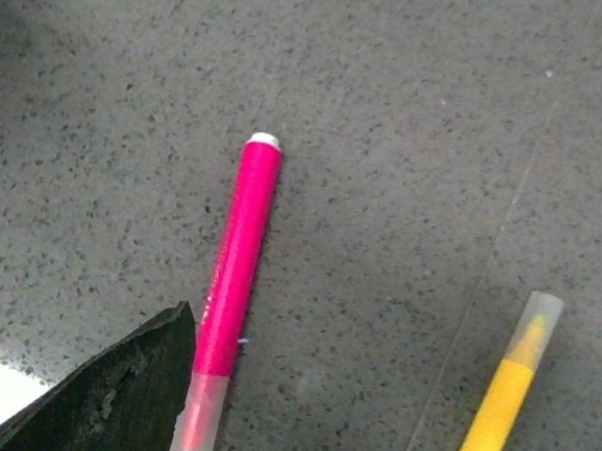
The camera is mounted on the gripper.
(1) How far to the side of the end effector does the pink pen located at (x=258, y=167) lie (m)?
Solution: left by 0.054
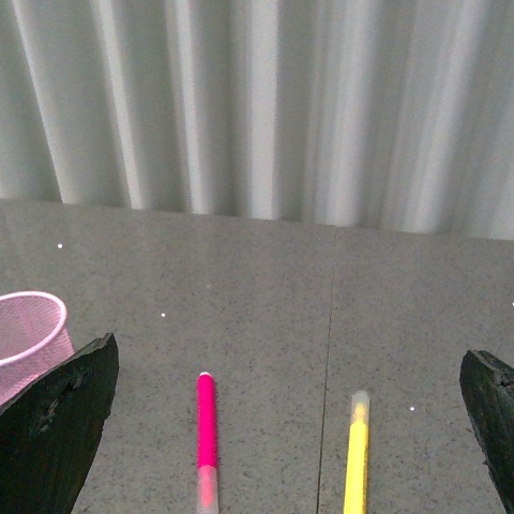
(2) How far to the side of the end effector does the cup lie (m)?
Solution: left by 0.218
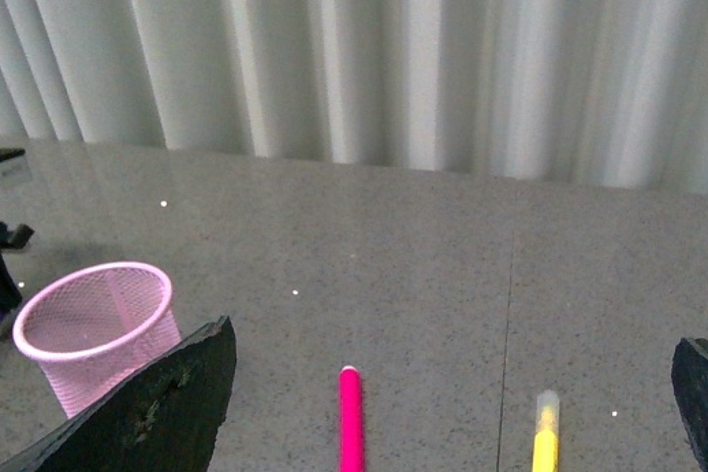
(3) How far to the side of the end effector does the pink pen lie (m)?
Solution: left by 0.044
